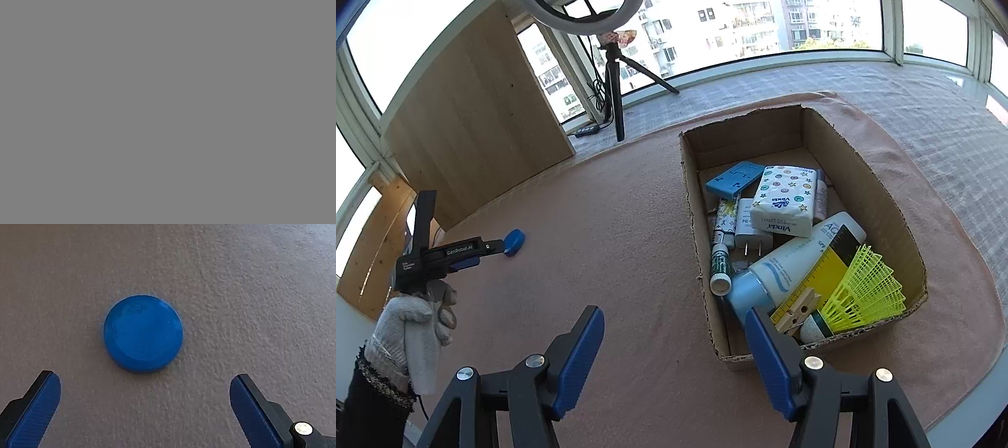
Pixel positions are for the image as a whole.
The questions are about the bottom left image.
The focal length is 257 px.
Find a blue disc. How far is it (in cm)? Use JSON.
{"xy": [143, 333], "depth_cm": 15.6}
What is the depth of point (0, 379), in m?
0.14
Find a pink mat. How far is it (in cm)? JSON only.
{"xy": [227, 270], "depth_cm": 20.1}
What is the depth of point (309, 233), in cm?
24.2
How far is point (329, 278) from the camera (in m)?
0.22
